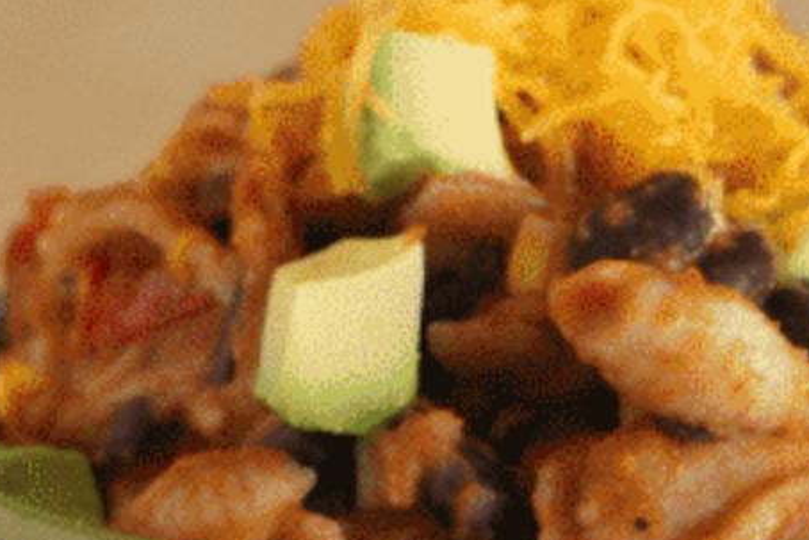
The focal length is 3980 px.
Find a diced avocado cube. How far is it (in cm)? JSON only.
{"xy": [343, 334], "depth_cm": 31.2}
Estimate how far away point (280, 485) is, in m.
0.31
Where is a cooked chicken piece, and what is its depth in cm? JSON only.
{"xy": [695, 503], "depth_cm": 31.3}
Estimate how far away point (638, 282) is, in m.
0.31
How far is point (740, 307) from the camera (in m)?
0.32
